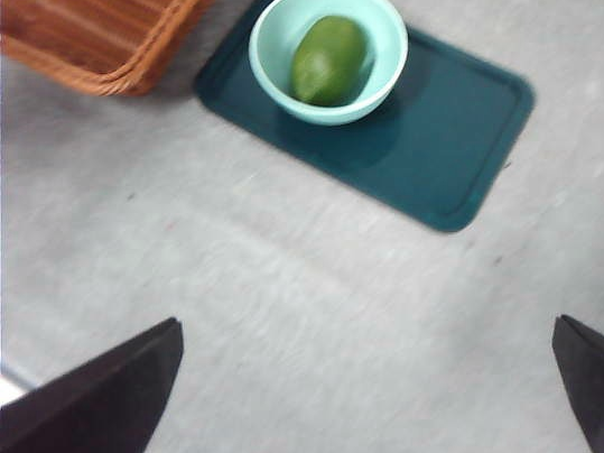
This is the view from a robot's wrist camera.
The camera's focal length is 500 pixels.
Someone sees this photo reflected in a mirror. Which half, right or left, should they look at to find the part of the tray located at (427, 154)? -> Left
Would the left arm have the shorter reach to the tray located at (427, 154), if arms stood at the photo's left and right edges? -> No
